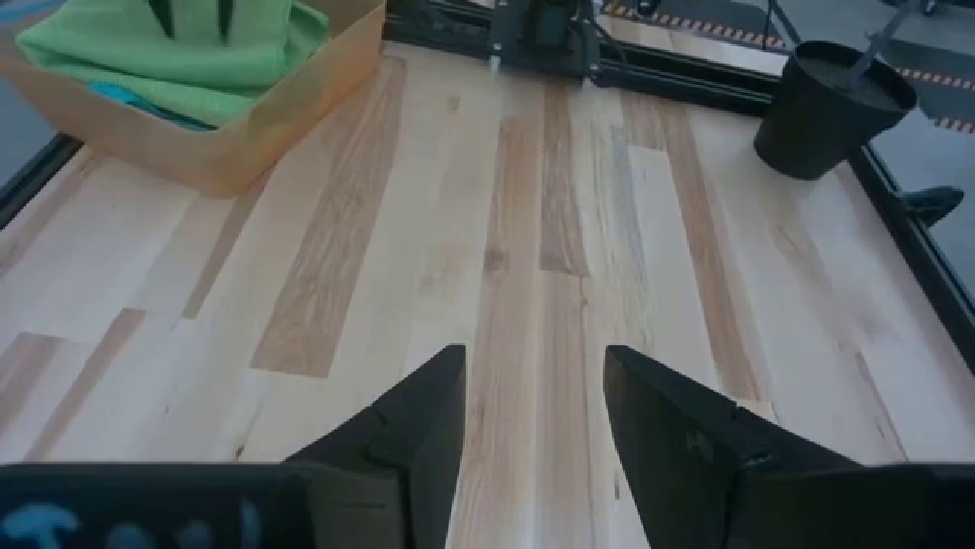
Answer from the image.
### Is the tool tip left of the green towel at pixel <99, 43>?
No

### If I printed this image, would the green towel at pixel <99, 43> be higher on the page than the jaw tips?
Yes

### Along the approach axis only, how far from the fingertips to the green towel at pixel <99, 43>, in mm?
288mm

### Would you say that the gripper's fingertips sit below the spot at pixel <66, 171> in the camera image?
Yes

